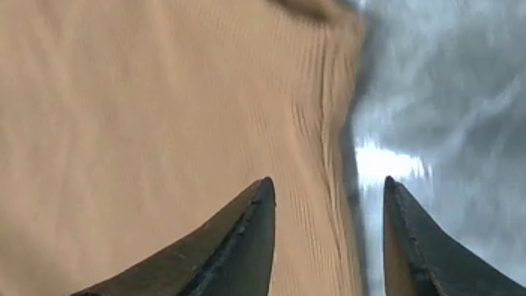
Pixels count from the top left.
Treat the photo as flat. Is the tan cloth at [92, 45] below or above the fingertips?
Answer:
In the photo, the tan cloth at [92, 45] is above the fingertips.
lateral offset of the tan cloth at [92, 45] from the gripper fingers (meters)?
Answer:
That's 0.085 meters left.
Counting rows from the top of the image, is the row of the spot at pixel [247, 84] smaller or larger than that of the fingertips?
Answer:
The row number is smaller for the spot at pixel [247, 84].
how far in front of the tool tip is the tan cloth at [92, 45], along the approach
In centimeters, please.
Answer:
It's 7.2 centimeters.
